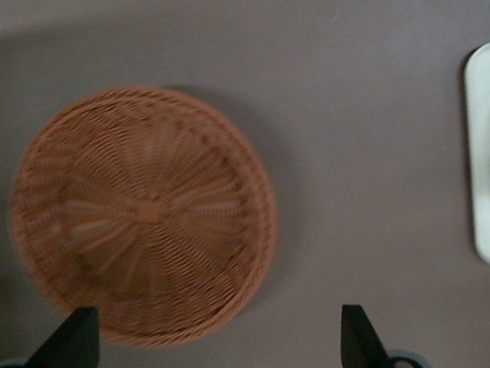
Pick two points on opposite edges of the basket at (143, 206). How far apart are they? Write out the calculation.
Real span ≈ 28.7 cm
Edge pixels: (30, 146), (260, 282)
Span in pixels = sqrt((260 - 30)^2 + (282 - 146)^2) = 267 px
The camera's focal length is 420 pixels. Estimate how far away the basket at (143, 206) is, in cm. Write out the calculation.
Depth = focal length * real span / span in pixels = 420 * 28.7 / 267 = 45.1 cm
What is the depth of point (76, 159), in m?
0.482
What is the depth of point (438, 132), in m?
0.501
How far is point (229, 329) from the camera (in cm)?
52.4
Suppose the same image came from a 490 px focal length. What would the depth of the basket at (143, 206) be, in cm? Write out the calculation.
Depth = focal length * real span / span in pixels = 490 * 28.7 / 267 = 52.7 cm
